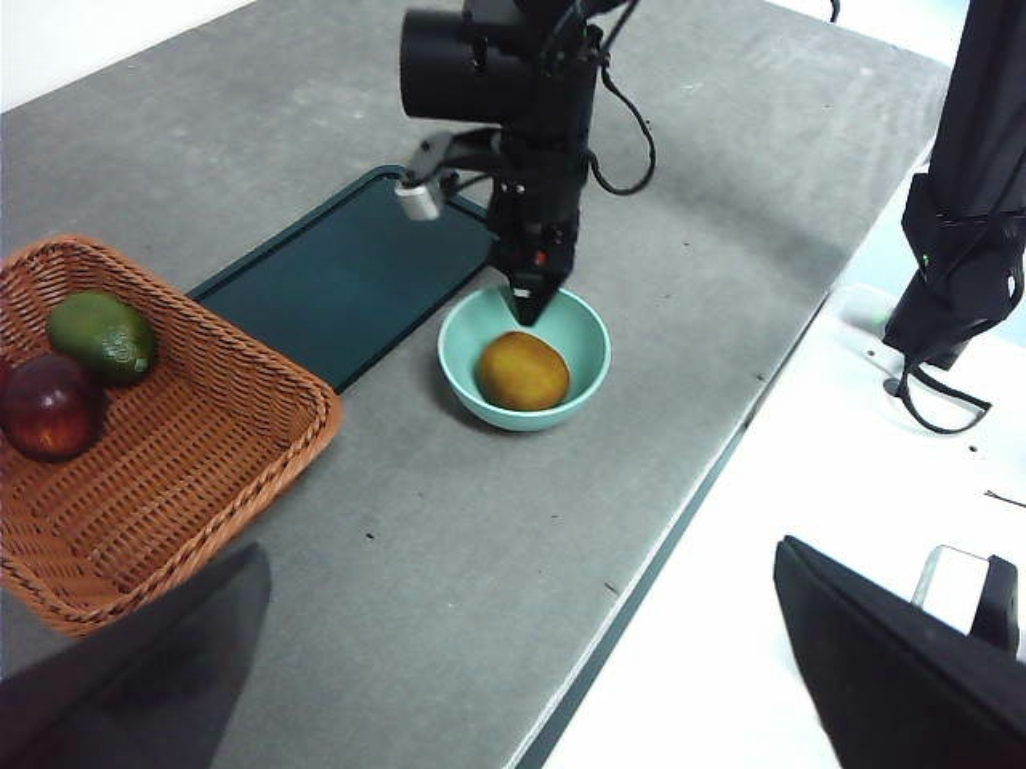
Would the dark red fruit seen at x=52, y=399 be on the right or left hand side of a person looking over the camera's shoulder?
left
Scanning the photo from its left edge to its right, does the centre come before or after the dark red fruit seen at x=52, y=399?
after
